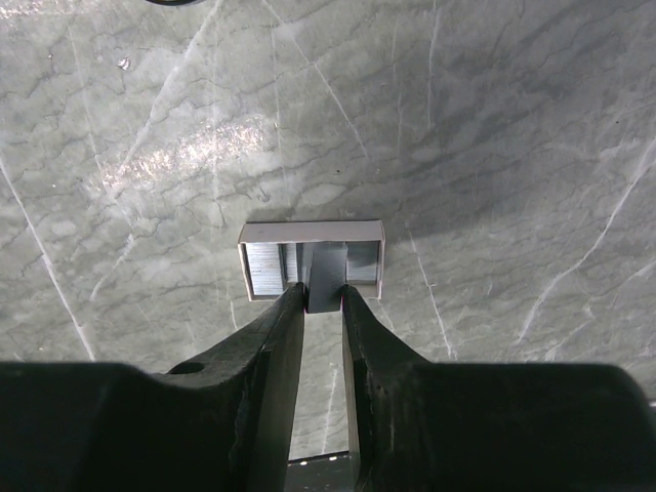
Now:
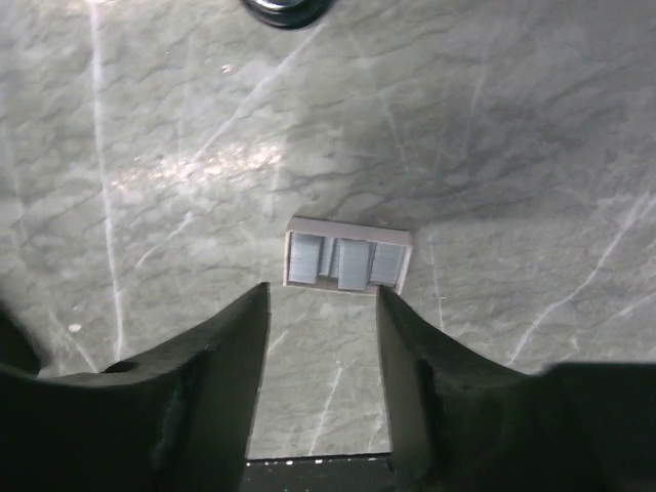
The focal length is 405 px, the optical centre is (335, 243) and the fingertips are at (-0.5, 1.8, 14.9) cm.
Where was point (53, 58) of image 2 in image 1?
out of view
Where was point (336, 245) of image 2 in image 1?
[300, 247]
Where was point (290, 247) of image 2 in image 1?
[247, 260]
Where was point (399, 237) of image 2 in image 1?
[370, 228]
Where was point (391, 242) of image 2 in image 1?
[360, 237]
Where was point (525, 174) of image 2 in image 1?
[507, 135]
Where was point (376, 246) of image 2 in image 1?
[345, 243]
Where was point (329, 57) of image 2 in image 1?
[244, 31]
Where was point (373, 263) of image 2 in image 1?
[346, 261]
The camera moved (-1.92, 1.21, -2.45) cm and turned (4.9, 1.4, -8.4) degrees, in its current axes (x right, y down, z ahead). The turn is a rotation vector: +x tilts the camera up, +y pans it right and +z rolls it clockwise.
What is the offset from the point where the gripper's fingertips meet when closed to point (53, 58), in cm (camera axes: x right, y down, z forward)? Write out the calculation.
In image 1: out of view, so can't triangulate
Estimated depth ~ 15.1 cm
Right of the camera ~ -10.7 cm
Down from the camera ~ -7.0 cm
From the fingertips = (right, down, depth) - fingertips = (-10.7, -7.0, 15.1) - (-0.5, 1.8, 14.9) = (-10.2, -8.8, 0.2) cm
Between the fingers? no
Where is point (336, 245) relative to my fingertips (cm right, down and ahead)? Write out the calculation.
In image 1: (300, 247)
Lens distortion: small
With the camera's turn undone = (300, 247) rotated by (-4.9, -1.4, 8.4) degrees = (287, 276)
Shift in x = 287 - 336 = -49 px
Pixels from centre = 287 - 335 = -48 px
Depth = (focal length * move right - pixels from centre * move ahead) / shift = (405 * (-1.92) - (-48) * (-2.45)) / (-49) = (-777.6 - 117.6) / (-49) = -895.2 / (-49) = 18.3 cm
Right of the camera = (x - centre x) * depth / focal length = (336 - 335) * 18.3 / 405 = 0.0 cm
Down from the camera = (y - centre y) * depth / focal length = (245 - 243) * 18.3 / 405 = 0.1 cm
From the fingertips = (right, down, depth) - fingertips = (0.0, 0.1, 18.3) - (-0.5, 1.8, 14.9) = (0.5, -1.7, 3.4) cm
Between the fingers? no
